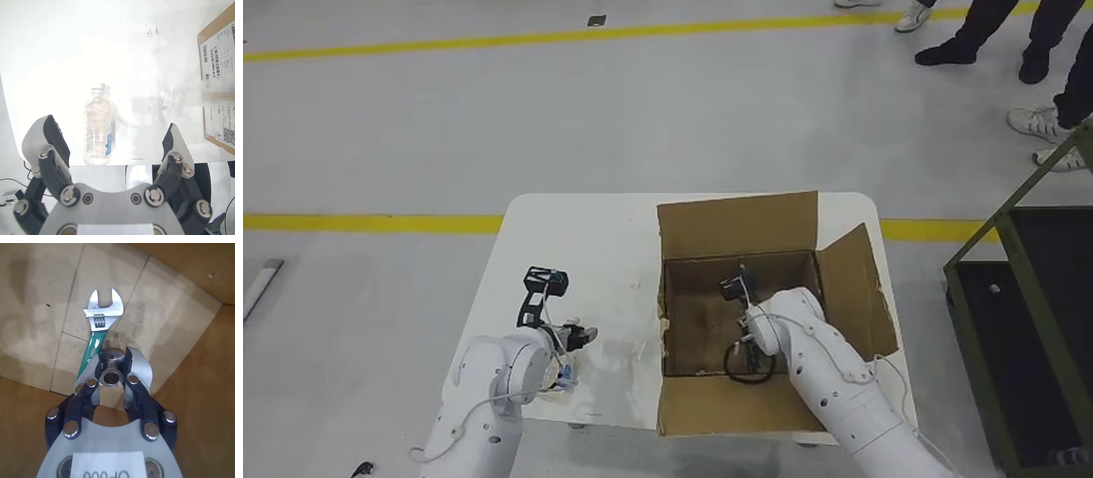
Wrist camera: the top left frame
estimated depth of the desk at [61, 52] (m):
0.27
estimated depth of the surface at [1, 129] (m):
0.99
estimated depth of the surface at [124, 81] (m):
0.27
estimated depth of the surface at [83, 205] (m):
0.05
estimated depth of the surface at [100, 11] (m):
0.25
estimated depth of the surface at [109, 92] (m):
0.28
